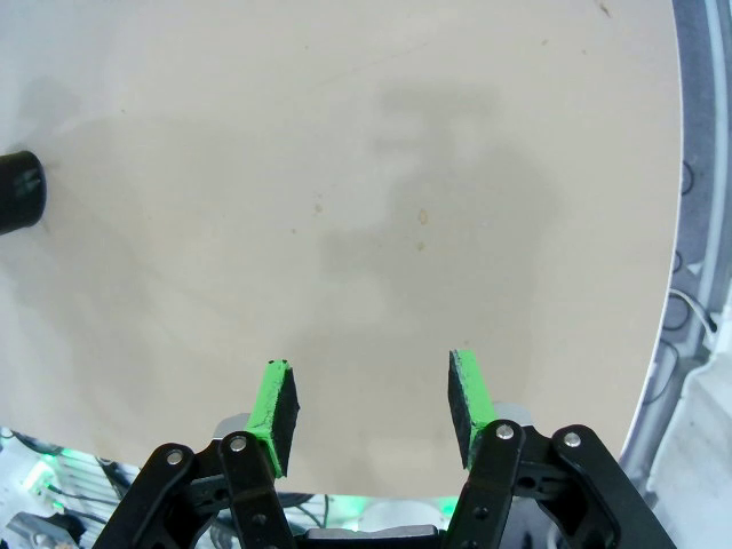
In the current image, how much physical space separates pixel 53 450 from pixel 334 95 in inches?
32.99

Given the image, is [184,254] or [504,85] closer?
[504,85]

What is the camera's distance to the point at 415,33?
0.259 metres

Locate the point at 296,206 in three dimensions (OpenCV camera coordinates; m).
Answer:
(-0.053, -0.058, 0.306)

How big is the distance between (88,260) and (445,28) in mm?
369

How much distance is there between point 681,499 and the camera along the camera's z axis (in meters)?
1.081

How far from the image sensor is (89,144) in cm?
29.9

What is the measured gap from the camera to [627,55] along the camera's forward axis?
9.69 inches

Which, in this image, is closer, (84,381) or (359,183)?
(359,183)

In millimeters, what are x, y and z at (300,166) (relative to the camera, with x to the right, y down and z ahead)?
(-49, -86, 296)

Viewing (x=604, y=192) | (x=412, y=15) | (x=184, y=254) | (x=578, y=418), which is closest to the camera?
(x=412, y=15)

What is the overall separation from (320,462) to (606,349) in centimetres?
29.5

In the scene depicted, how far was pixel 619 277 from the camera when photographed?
0.306 m

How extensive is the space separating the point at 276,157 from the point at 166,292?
0.155 m

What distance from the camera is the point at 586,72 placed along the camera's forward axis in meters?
0.256

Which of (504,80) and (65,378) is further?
(65,378)

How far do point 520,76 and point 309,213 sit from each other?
0.623 ft

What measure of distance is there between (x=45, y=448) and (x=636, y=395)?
0.995 m

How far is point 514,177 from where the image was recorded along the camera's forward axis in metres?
0.288

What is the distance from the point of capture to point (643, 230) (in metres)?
0.291

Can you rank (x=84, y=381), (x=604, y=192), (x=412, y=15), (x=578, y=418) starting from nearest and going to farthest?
(x=412, y=15) → (x=604, y=192) → (x=578, y=418) → (x=84, y=381)

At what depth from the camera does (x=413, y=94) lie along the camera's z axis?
27.4cm

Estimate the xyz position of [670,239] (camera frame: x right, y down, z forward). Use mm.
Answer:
(265, -38, 291)
